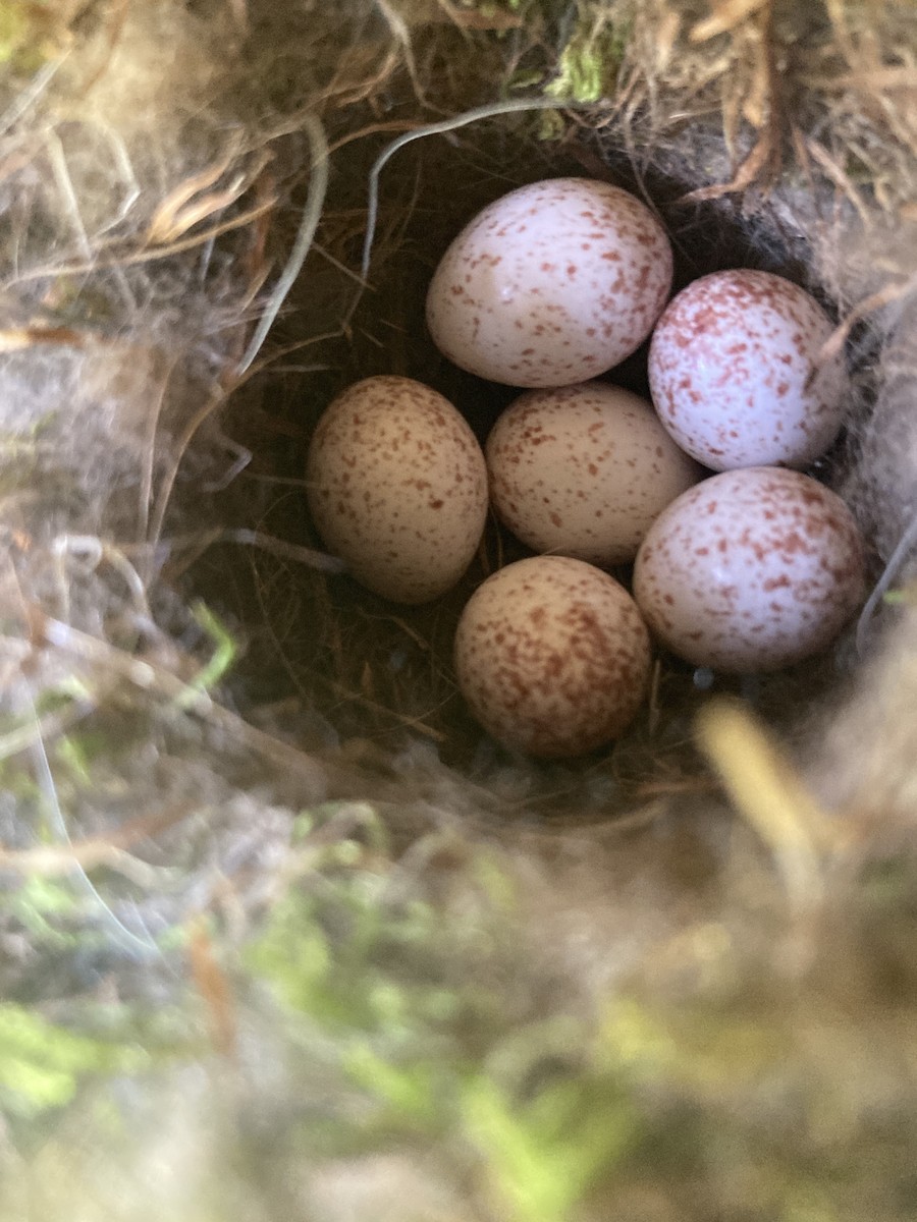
[INFO] object width the egg clutch: 0.03 metres
[INFO] the egg at pixel (551, 283) distance to camera: 0.09 metres
